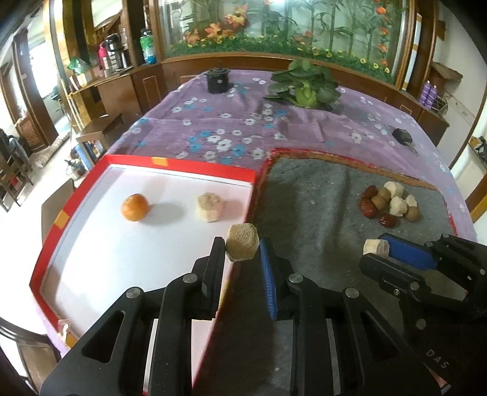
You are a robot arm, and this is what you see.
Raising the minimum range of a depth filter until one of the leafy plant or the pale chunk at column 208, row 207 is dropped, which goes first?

the pale chunk

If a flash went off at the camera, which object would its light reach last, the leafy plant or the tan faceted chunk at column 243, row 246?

the leafy plant

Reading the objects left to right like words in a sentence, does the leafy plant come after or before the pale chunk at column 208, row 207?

after

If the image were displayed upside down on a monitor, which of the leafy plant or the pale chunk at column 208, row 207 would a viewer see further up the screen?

the pale chunk

